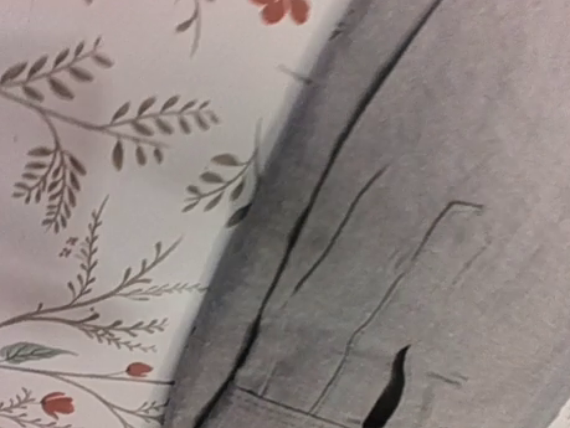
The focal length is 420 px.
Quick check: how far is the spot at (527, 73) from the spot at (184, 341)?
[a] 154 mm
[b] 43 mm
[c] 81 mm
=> a
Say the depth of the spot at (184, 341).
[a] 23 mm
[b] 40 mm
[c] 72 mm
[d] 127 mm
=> d
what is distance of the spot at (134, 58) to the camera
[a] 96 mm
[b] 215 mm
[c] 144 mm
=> a
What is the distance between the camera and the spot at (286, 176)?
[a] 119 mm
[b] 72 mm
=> a
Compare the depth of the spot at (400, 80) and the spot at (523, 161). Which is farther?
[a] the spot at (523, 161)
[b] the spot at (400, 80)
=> a
